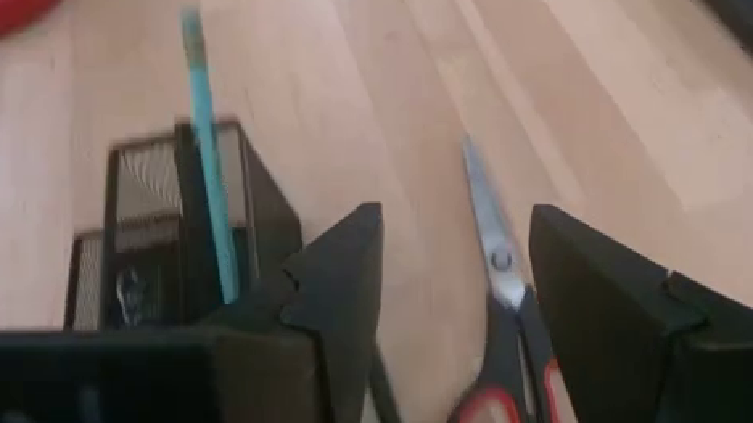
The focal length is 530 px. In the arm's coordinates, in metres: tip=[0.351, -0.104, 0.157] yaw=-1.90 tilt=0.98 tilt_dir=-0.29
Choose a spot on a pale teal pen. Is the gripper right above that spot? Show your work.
Pale teal pen: pixel (209, 155)
Where the gripper would land: (449, 400)
Error right in the image ≈ -0.089 m
Error up in the image ≈ 0.065 m
Image right, in the arm's axes = (cos(yaw), sin(yaw)) = (cos(-1.90), sin(-1.90)) = (-0.323, -0.946)
Image up, in the arm's axes = (-sin(yaw), cos(yaw)) = (0.946, -0.323)
Move = error right × image right + error up × image up = -0.089 × (-0.323, -0.946) + 0.065 × (0.946, -0.323) = (0.090, 0.063) m
Target = tip + move = (0.351, -0.104) + (0.090, 0.063) = (0.441, -0.041) m
Distance to move = √(0.090² + 0.063²) = 0.110 m
Lined up (within 0.02 m)? 0.110 ≥ 0.02, so no
